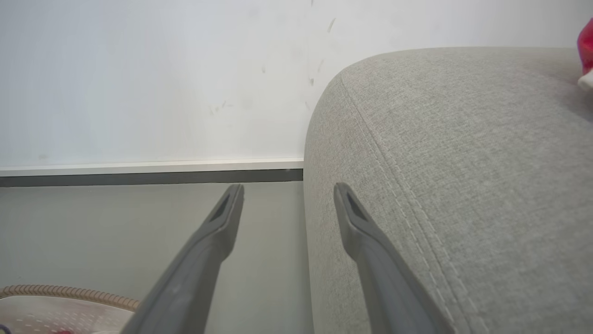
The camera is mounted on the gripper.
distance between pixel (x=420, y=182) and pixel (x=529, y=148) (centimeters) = 5
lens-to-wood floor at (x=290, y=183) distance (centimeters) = Not in this picture.
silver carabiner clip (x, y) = Not in frame.
